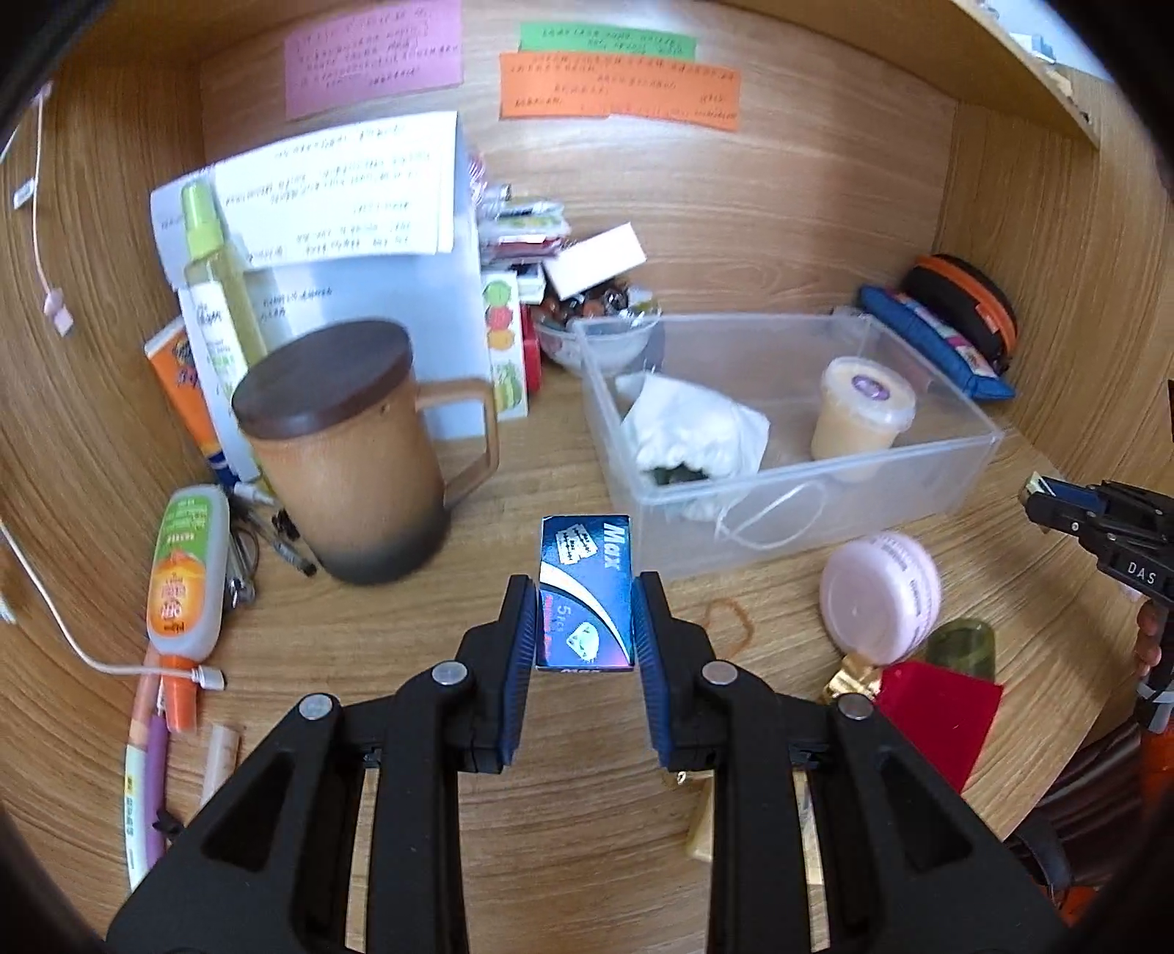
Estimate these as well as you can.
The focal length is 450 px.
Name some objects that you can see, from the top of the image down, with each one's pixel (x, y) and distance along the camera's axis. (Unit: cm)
clear plastic bin: [774, 365], 32.9 cm
brown mug with lid: [330, 418], 14.8 cm
white crumpled tissue: [671, 423], 24.1 cm

